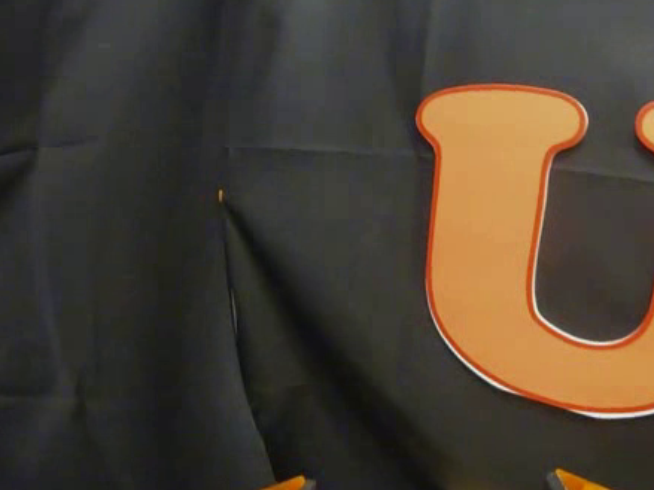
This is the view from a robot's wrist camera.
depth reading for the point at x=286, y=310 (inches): 21.5
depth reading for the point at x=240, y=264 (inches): 22.7
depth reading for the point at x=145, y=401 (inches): 22.7
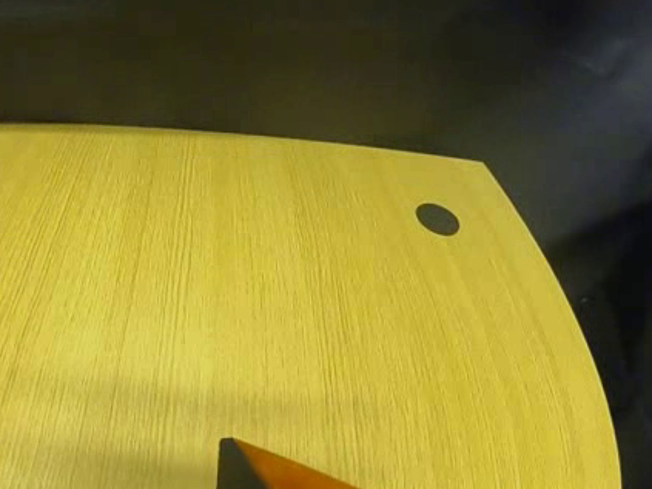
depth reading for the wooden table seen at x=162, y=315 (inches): 14.4
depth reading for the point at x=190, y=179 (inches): 19.5
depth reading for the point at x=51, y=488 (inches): 9.4
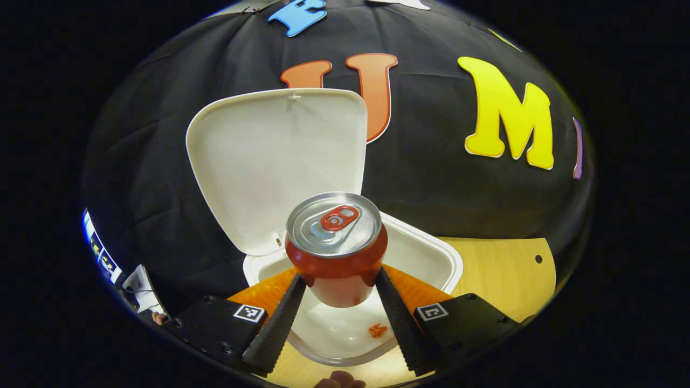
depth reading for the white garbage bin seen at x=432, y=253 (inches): 6.5
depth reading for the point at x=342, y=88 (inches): 12.4
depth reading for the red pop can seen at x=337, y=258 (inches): 3.3
